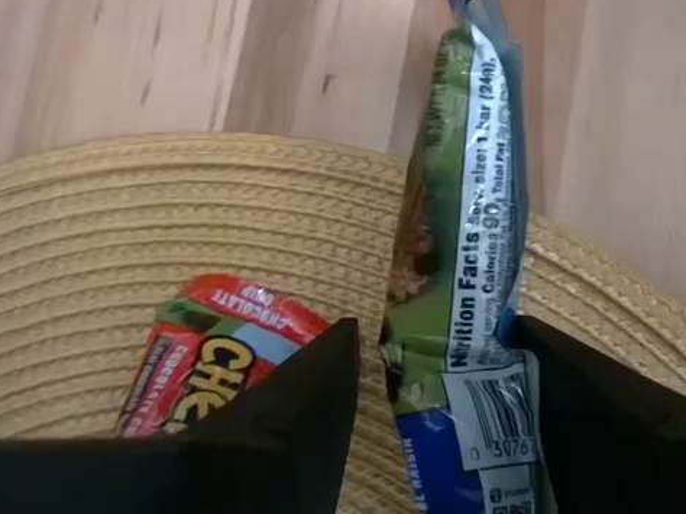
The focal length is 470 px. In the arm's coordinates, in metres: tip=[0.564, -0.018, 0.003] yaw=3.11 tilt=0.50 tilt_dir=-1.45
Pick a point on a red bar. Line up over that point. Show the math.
Red bar: pixel (212, 354)
Where the gripper would land: (435, 335)
Gap right in the image: about -0.048 m
Gap up in the image: about -0.004 m
Image right, in the arm's axes = (cos(yaw), sin(yaw)) = (cos(3.11), sin(3.11)) = (-1.000, 0.032)
Image up, in the arm's axes = (-sin(yaw), cos(yaw)) = (-0.032, -1.000)
Move = gap right * image right + gap up * image up = -0.048 * (-1.000, 0.032) + (-0.004) * (-0.032, -1.000) = (0.048, 0.002) m
Target = tip + move = (0.564, -0.018) + (0.048, 0.002) = (0.612, -0.016) m
Distance to move = sqrt(0.048^2 + 0.002^2) = 0.048 m
Already lined up (within 0.02 m)? 0.048 >= 0.02, so no
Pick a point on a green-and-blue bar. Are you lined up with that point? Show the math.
Green-and-blue bar: pixel (458, 223)
Where the gripper would land: (435, 335)
Gap right in the image: about 0.004 m
Gap up in the image: about 0.022 m
Image right, in the arm's axes = (cos(yaw), sin(yaw)) = (cos(3.11), sin(3.11)) = (-1.000, 0.032)
Image up, in the arm's axes = (-sin(yaw), cos(yaw)) = (-0.032, -1.000)
Move = gap right * image right + gap up * image up = 0.004 * (-1.000, 0.032) + 0.022 * (-0.032, -1.000) = (-0.005, -0.022) m
Target = tip + move = (0.564, -0.018) + (-0.005, -0.022) = (0.559, -0.040) m
Distance to move = sqrt((-0.005)^2 + (-0.022)^2) = 0.023 m
Lined up (within 0.02 m)? 0.023 >= 0.02, so no
